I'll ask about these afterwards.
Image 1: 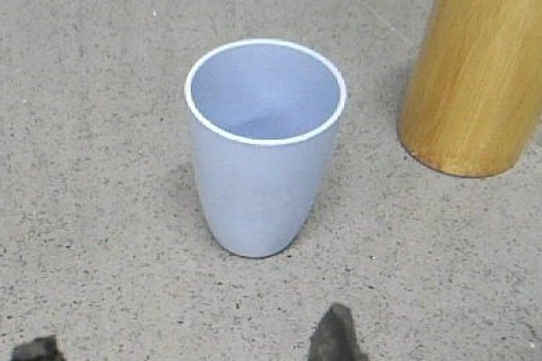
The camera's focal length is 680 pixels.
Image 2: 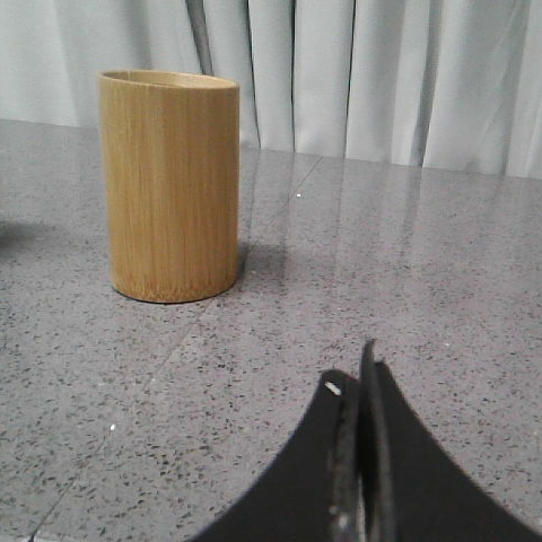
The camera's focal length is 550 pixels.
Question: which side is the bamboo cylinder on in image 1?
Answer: right

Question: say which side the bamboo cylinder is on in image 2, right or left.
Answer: left

